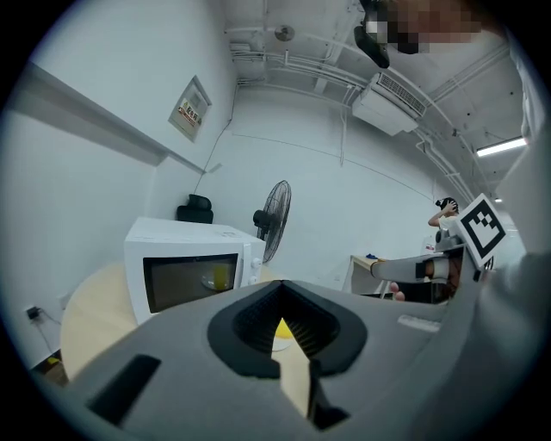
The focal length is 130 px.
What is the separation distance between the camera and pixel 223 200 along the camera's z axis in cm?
163.5

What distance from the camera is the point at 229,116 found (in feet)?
5.17

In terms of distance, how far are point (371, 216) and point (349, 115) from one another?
1732 millimetres

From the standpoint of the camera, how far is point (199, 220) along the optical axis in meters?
1.37

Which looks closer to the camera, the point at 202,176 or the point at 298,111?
the point at 202,176

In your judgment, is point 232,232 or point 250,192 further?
point 250,192

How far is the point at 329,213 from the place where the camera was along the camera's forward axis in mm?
1737

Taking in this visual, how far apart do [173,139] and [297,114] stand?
170.7 cm

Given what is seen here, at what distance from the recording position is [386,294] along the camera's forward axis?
1.81 m

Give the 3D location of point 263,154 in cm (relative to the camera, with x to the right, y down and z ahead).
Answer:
(-21.8, -87.1, 165.2)

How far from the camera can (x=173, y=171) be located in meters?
1.01

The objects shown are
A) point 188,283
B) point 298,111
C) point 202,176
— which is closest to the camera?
point 188,283

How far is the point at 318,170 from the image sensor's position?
5.602 ft

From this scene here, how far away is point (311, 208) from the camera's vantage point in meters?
1.72

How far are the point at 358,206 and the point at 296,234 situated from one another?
1035 millimetres

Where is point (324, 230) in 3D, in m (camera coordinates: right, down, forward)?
(0.624, 0.163, 1.740)

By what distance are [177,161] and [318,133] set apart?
186.2 centimetres
